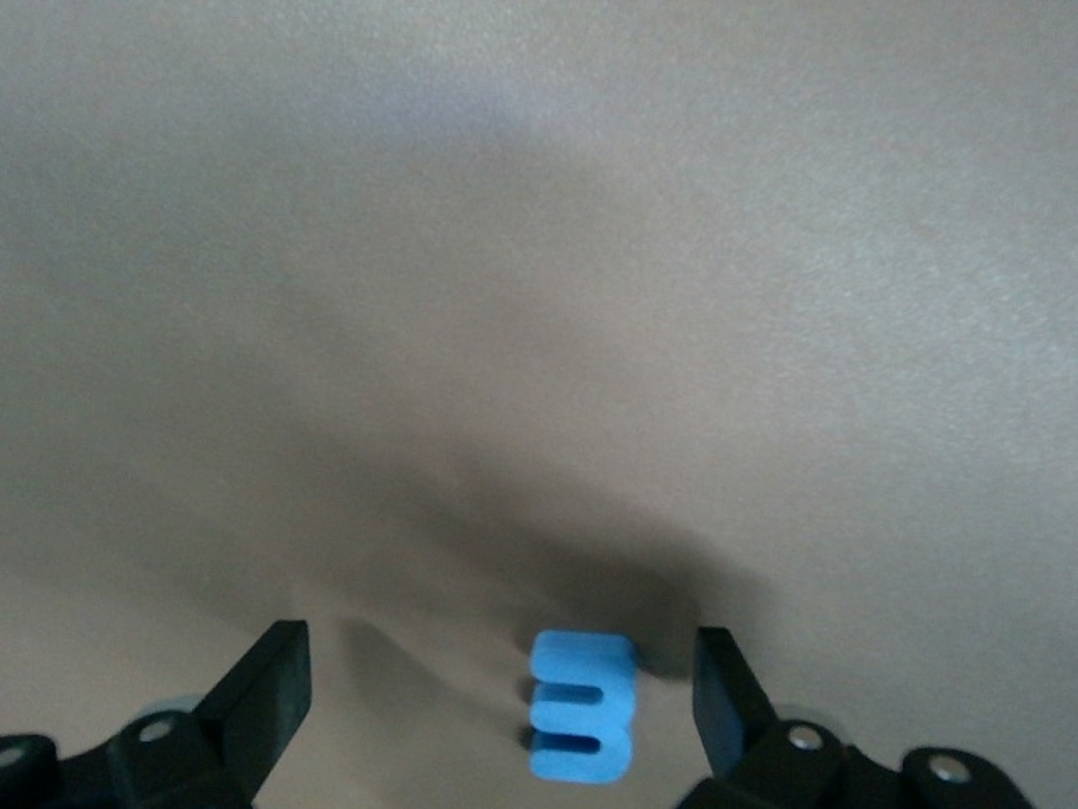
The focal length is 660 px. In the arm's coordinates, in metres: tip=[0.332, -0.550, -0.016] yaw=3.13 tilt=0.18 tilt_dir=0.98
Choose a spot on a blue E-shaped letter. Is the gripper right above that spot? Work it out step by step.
Blue E-shaped letter: pixel (580, 710)
Going straight down, the gripper lands at: (503, 658)
Error right in the image ≈ 0.020 m
Error up in the image ≈ -0.001 m
Image right, in the arm's axes = (cos(yaw), sin(yaw)) = (cos(3.13), sin(3.13)) = (-1.000, 0.012)
Image up, in the arm's axes = (-sin(yaw), cos(yaw)) = (-0.012, -1.000)
Move = error right × image right + error up × image up = 0.020 × (-1.000, 0.012) + (-0.001) × (-0.012, -1.000) = (-0.020, 0.001) m
New position = tip + move = (0.332, -0.550) + (-0.020, 0.001) = (0.312, -0.549) m
Distance to move = √((-0.020)² + 0.001²) = 0.02002 m
Lined up (within 0.02 m)? 0.02002 ≥ 0.02, so no
